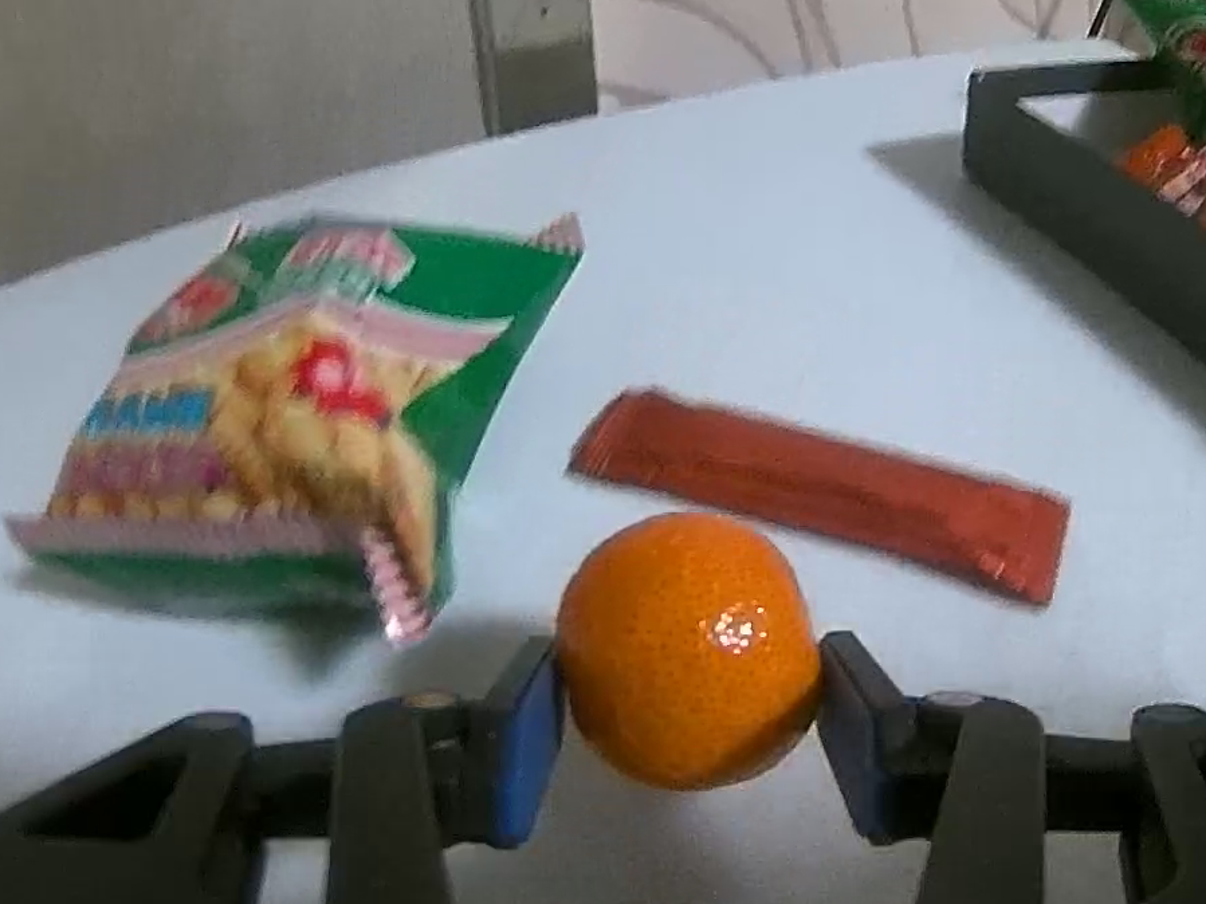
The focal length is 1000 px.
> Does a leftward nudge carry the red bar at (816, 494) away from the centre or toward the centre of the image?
toward the centre
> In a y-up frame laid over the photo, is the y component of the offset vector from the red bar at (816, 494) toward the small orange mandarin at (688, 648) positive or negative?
negative
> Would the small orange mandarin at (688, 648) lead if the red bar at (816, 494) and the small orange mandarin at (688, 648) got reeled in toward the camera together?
yes
